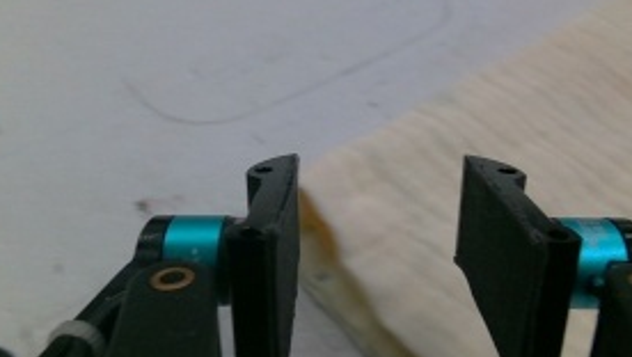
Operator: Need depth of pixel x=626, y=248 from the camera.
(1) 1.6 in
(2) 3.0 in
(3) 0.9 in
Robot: 2
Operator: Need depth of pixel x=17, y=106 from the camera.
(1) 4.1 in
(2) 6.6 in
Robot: 2
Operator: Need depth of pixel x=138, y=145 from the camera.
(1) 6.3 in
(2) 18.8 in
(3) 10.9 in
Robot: 1
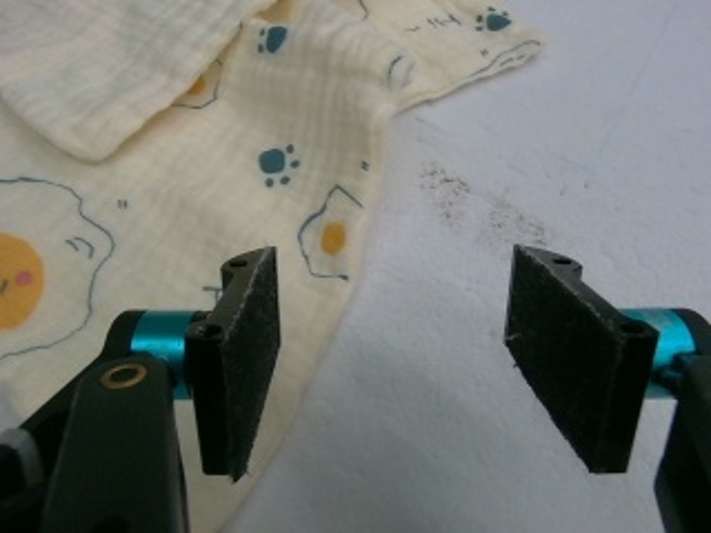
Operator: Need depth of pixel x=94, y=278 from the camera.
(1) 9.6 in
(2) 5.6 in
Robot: 2
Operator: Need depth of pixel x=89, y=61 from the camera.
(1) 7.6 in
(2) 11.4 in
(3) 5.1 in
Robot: 1
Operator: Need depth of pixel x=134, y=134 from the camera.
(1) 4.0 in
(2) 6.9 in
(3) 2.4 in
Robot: 2
